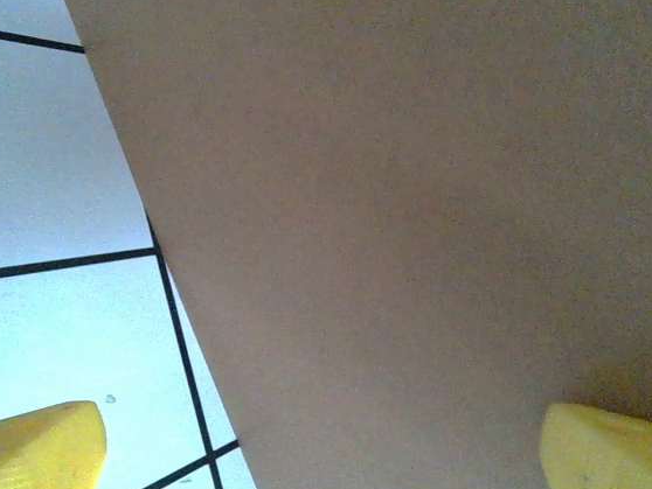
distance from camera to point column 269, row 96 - 127 mm
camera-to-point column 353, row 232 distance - 120 mm
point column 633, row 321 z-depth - 79 mm
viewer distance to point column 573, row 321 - 86 mm
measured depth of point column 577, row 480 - 82 mm
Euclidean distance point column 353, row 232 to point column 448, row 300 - 30 mm
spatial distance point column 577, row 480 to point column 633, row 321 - 30 mm
